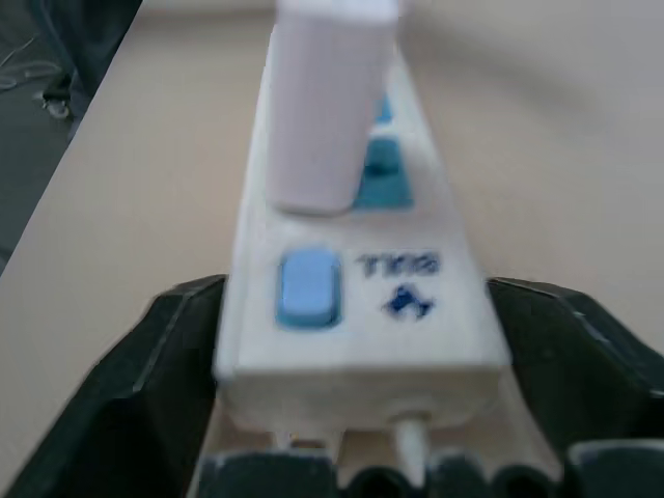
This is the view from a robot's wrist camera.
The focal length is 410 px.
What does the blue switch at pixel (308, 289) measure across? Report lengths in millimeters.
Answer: 13 mm
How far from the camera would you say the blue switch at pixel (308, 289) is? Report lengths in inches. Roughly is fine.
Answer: 3 in
